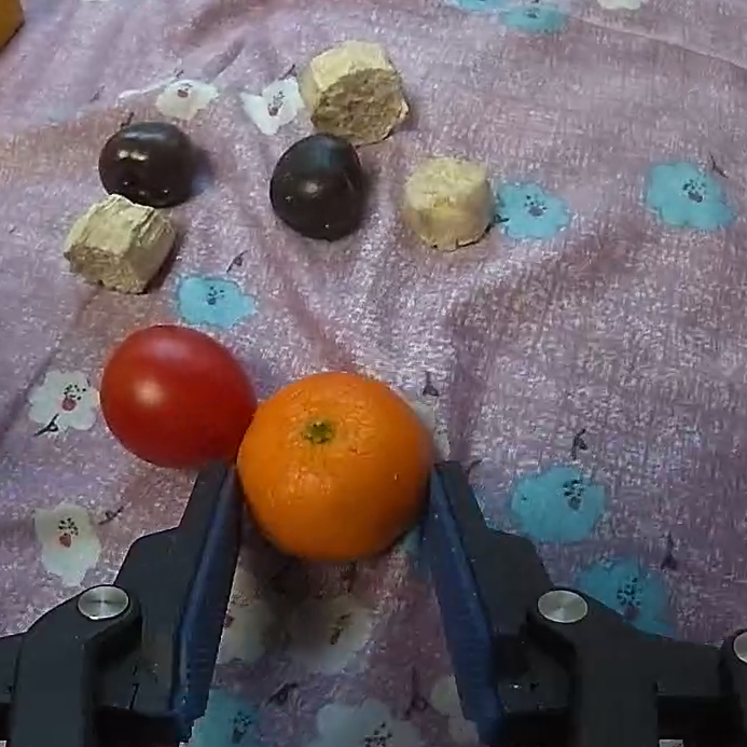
> To increase the gap between the red tomato near column 177, row 398 and the orange near column 332, row 456 by moving only the red tomato near column 177, row 398, do I sweep it right or left in the image?
left
> If the orange near column 332, row 456 shifted slightly left in the frame, would the horizontal distance between the orange near column 332, row 456 and the red tomato near column 177, row 398 shrink?
yes
